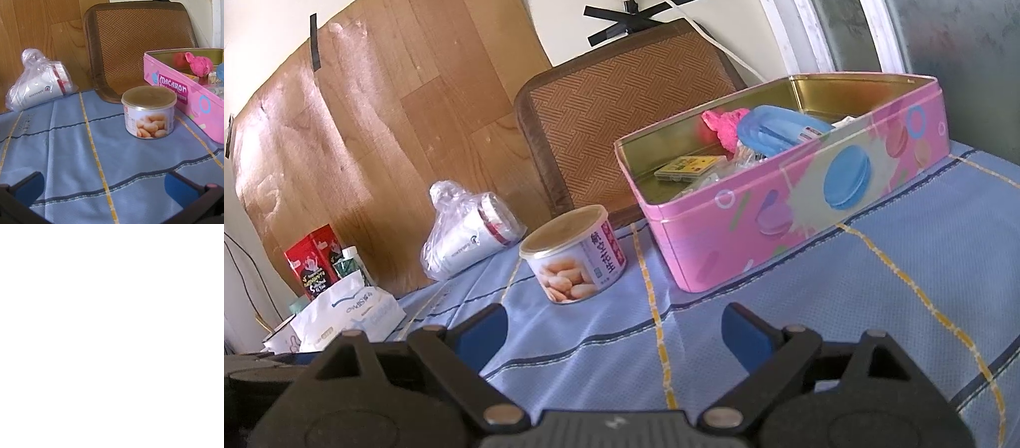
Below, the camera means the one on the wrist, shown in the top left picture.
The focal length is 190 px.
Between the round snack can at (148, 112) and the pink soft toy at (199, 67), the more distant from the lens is the pink soft toy.
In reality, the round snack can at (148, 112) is 0.076 m wide.
